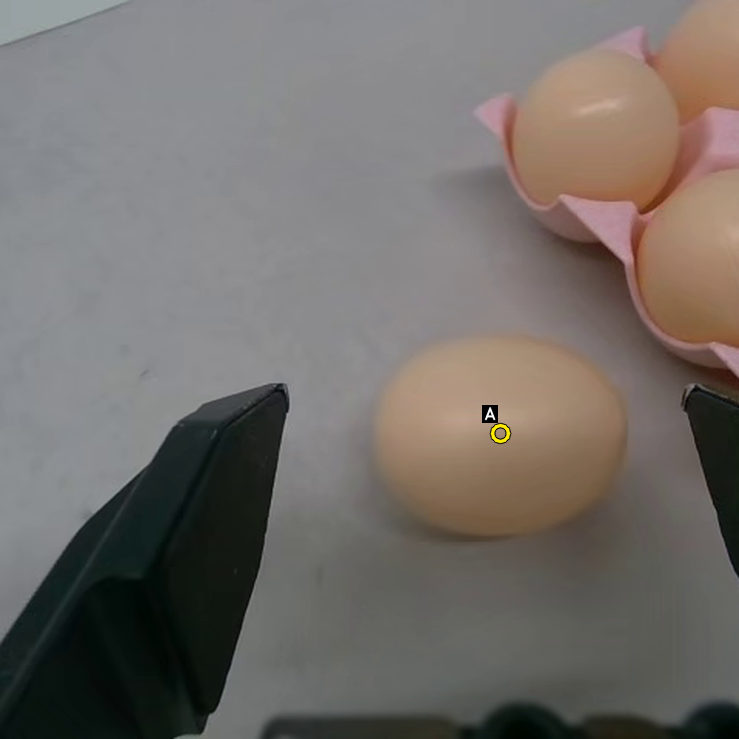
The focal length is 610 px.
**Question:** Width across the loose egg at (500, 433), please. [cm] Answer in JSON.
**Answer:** {"answer_cm": 4.5}

